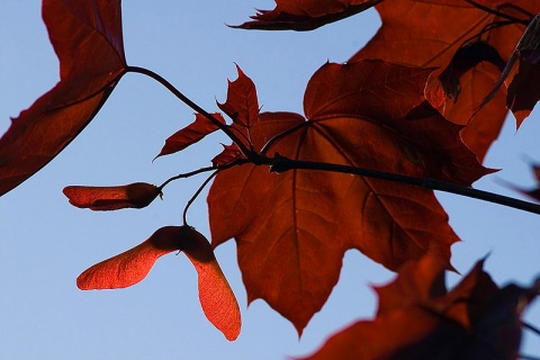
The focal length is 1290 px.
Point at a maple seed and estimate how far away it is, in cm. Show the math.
Location: (162, 246)
Endpoints: (90, 267), (233, 293)
Size in pixels = √((233 - 90)² + (293 - 267)²) = 145 px
Actual size ≈ 5.4 cm
Depth = focal length × actual size / size in pixels = 1290 × 5.4 / 145 = 48.0 cm
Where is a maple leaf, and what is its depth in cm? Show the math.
Location: (336, 203)
Endpoints: (242, 270), (429, 106)
Size in pixels = √((429 - 242)² + (270 - 106)²) = 249 px
Actual size ≈ 9.9 cm
Depth = focal length × actual size / size in pixels = 1290 × 9.9 / 249 = 51.3 cm
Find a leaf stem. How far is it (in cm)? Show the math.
Location: (196, 108)
Endpoints: (127, 66), (258, 156)
Size in pixels = √((258 - 127)² + (156 - 66)²) = 159 px
Actual size ≈ 5.6 cm
Depth = focal length × actual size / size in pixels = 1290 × 5.6 / 159 = 45.4 cm
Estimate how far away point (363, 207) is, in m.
0.515
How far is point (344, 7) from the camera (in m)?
0.472
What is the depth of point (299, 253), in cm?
52.3
